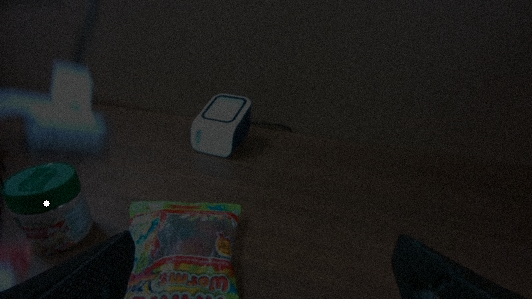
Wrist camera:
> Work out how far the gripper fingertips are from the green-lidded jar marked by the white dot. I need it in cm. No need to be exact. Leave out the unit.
29
